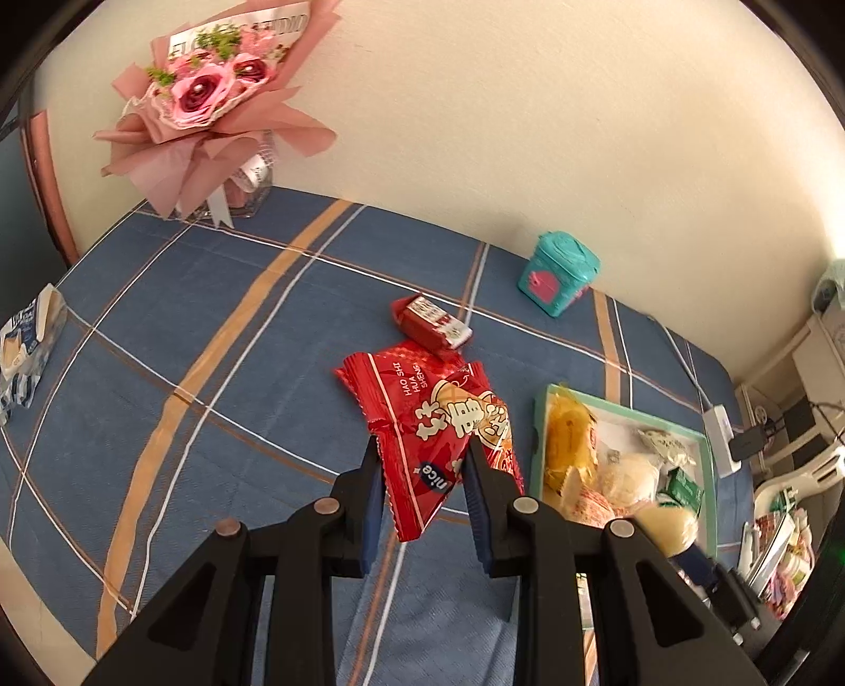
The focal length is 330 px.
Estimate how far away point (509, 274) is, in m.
0.439
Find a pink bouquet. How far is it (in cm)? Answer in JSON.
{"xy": [191, 139], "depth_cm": 23.5}
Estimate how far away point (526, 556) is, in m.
0.063
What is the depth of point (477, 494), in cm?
8.7
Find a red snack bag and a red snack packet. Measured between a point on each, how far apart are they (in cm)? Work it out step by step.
Red snack bag: pixel (421, 320), depth ≈ 31.2 cm
Red snack packet: pixel (423, 418), depth ≈ 11.1 cm
Gap across the image ≈ 6.0 cm
Depth gap = 31.2 − 11.1 = 20.1 cm
Total distance = √(gap across the image² + depth gap²) = √(6.0² + 20.1²) = 21.0 cm
